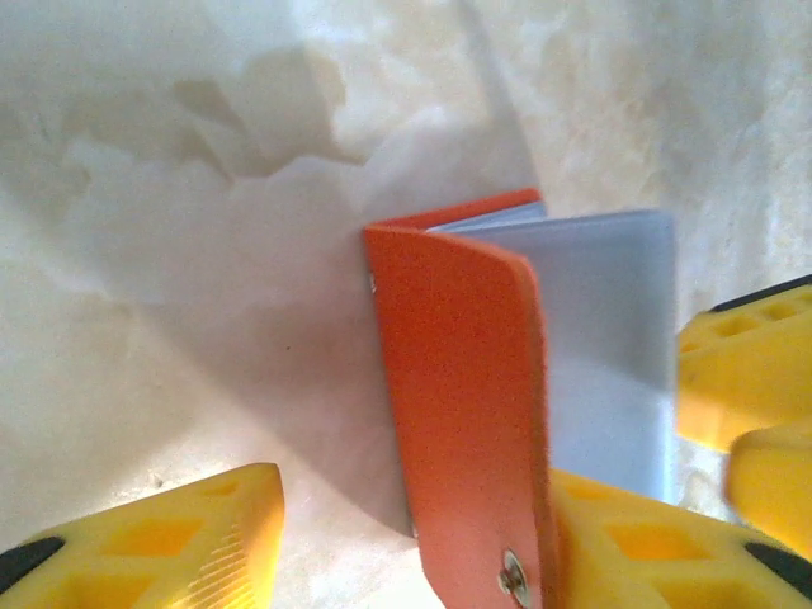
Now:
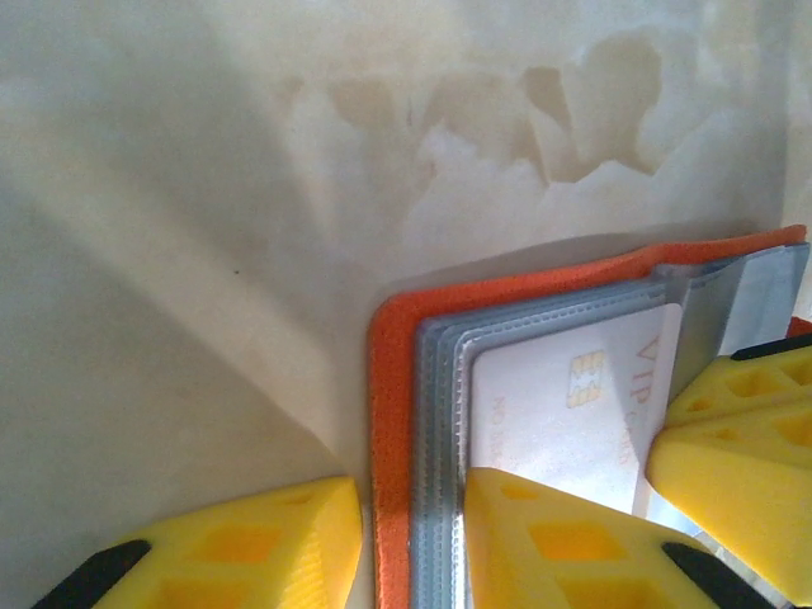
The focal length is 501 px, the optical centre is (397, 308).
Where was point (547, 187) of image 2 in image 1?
[233, 182]
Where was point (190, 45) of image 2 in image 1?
out of view
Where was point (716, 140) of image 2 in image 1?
[432, 131]
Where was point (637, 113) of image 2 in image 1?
[324, 112]
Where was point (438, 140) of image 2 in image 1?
[85, 148]
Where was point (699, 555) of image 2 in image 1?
on the gripper
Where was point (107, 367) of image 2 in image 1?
out of view
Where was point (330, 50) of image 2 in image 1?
out of view
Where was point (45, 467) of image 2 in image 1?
out of view
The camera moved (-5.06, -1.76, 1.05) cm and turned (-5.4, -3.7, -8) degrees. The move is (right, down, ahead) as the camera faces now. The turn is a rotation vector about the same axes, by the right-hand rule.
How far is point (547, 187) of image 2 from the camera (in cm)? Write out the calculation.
In image 1: (233, 182)
Lens distortion: small
Without the rotation = (233, 182) rotated by (5.4, 3.7, 8) degrees = (286, 113)
Disparity in x = 286 - 547 = -261 px
Pixels from centre = 286 - 397 = -111 px
Depth = (focal length * move right - pixels from centre * move ahead) / disparity = (501 * (-5.06) - (-111) * 1.05) / (-261) = (-2535.06 - (-116.55)) / (-261) = -2418.51 / (-261) = 9.3 cm
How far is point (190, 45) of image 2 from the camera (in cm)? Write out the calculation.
In image 1: out of view, so can't triangulate
Depth by eye: about 5.5 cm
